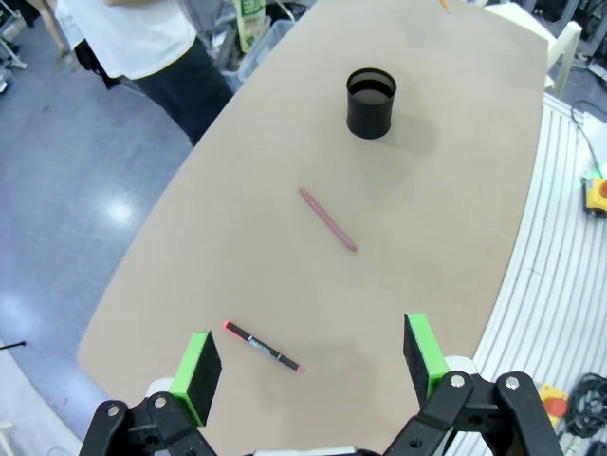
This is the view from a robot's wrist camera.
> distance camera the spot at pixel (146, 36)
75.3 cm
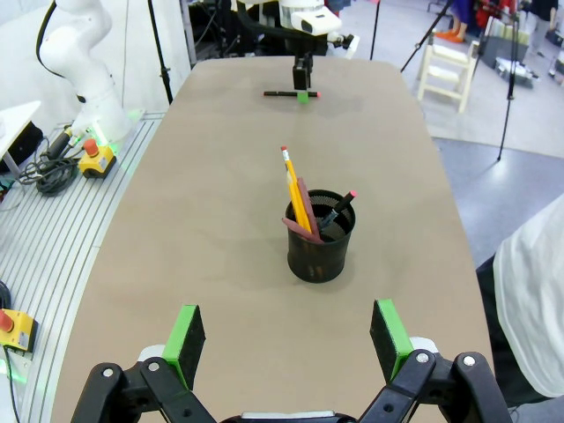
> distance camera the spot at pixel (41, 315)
53.0 cm
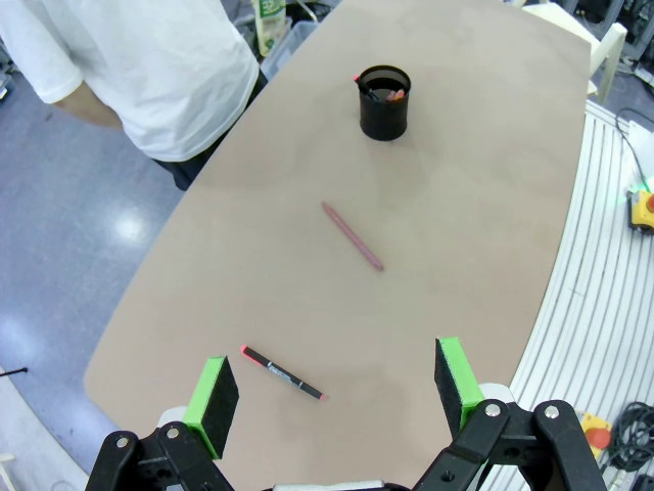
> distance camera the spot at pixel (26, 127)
222.0 cm
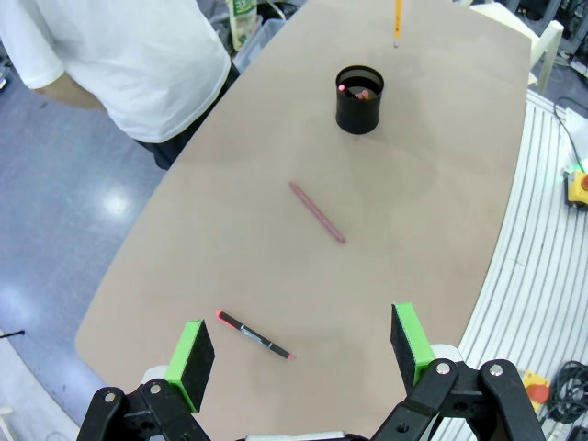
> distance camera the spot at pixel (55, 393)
143.6 cm
